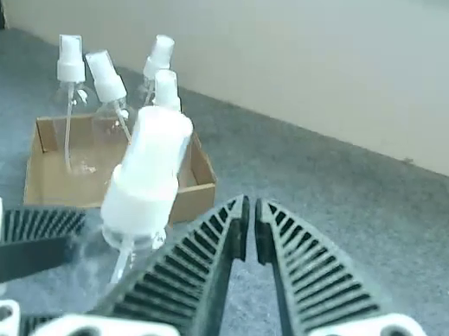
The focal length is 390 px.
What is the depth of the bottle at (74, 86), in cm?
40.7
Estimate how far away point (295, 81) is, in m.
0.536
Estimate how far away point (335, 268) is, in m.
0.095
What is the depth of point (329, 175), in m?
0.464
